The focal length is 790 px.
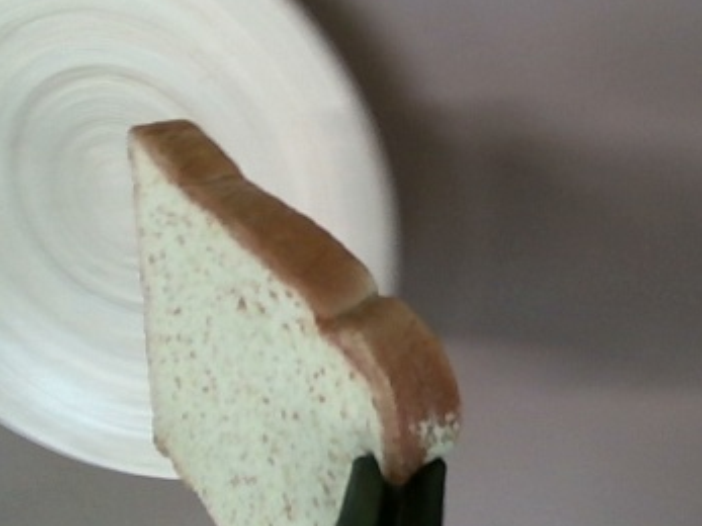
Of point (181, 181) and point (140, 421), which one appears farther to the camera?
point (140, 421)

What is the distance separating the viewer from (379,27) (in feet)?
1.11

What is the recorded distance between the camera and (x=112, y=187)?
41.2cm

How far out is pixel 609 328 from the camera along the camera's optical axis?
35.8 cm

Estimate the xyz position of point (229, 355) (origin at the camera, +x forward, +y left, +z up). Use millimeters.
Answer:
(199, 29, -22)

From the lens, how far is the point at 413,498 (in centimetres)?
14.4

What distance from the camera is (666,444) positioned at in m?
0.37

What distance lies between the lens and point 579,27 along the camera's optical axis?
0.31 meters

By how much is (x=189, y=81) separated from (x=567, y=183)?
0.586 ft

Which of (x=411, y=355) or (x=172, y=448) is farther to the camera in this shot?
(x=172, y=448)

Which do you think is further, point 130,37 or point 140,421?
point 140,421

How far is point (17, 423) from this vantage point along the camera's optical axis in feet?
1.53

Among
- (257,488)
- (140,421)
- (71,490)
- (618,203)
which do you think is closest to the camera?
(257,488)

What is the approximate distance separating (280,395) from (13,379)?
0.33m

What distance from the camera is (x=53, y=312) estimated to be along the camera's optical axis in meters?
0.45

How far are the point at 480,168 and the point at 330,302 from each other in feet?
0.65

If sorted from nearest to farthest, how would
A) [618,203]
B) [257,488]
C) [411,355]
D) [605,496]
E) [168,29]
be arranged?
[411,355] < [257,488] < [618,203] < [168,29] < [605,496]

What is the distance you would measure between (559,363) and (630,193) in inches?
3.70

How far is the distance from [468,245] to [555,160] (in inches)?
2.34

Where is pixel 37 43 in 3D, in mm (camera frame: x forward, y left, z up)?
(383, 146, 104)

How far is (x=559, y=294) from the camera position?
360 millimetres

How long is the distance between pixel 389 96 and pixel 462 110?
0.03 metres

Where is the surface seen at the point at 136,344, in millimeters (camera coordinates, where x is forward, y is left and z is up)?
(438, 113, -43)
